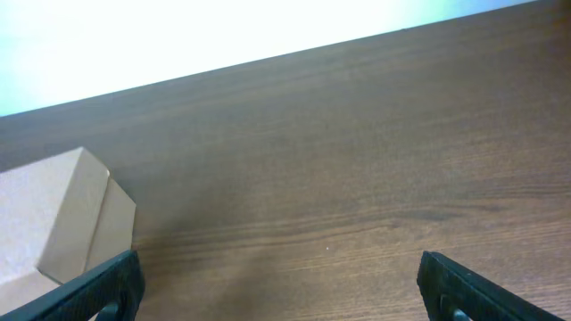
**Is the box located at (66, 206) still farther away than 6 inches along the line the tool tip is pointing? Return a boolean.**
False

**hmm, the box... left of my hand or right?**
Left

